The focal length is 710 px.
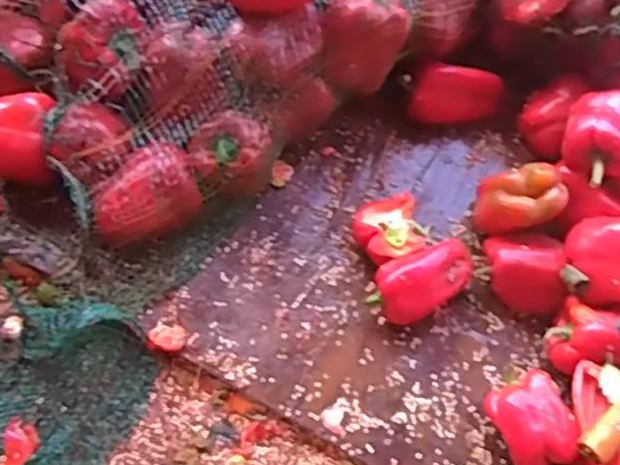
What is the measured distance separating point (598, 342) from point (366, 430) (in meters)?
0.256

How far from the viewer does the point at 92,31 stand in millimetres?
787

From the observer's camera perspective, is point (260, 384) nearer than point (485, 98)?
Yes

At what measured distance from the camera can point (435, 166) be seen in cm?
89.6

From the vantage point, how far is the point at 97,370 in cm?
78.4

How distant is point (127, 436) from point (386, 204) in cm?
38.3

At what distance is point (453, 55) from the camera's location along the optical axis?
913mm

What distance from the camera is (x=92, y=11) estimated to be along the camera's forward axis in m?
0.785

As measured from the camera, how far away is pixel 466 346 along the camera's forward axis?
0.797 metres

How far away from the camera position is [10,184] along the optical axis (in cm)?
85.5

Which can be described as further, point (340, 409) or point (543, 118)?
point (543, 118)

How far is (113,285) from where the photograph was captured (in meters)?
0.808

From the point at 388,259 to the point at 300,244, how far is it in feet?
0.373

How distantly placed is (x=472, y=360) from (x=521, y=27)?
0.400 meters

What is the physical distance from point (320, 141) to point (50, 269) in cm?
35.6

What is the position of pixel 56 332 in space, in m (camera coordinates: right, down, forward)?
(-0.266, 0.107, 0.746)

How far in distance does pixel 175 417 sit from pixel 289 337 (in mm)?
152

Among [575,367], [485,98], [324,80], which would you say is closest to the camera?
[575,367]

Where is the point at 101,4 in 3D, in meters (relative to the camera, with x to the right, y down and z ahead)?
(-0.226, -0.247, 0.785)

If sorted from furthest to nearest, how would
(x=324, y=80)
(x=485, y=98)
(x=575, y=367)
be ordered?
(x=485, y=98) → (x=324, y=80) → (x=575, y=367)

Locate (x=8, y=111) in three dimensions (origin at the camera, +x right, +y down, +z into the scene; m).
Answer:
(-0.333, -0.132, 0.796)

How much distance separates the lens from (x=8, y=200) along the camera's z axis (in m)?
0.852

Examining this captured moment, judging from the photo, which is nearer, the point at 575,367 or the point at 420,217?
the point at 575,367
